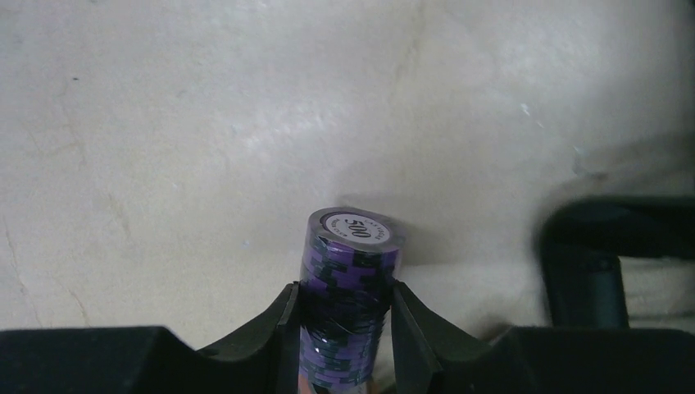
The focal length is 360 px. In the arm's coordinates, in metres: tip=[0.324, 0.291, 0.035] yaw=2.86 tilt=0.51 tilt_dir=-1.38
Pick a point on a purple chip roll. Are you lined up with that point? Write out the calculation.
Purple chip roll: at (352, 263)
Going straight down, the gripper lands at: (348, 289)
Gap right in the image ≈ 0.007 m
Gap up in the image ≈ 0.021 m
Image right, in the arm's axes = (cos(yaw), sin(yaw)) = (cos(2.86), sin(2.86)) = (-0.961, 0.278)
Image up, in the arm's axes = (-sin(yaw), cos(yaw)) = (-0.278, -0.961)
Move = gap right × image right + gap up × image up = 0.007 × (-0.961, 0.278) + 0.021 × (-0.278, -0.961) = (-0.013, -0.018) m
New position = tip + move = (0.324, 0.291) + (-0.013, -0.018) = (0.311, 0.273) m
Distance to move = √((-0.013)² + (-0.018)²) = 0.022 m
Lined up (within 0.02 m)? 0.022 ≥ 0.02, so no
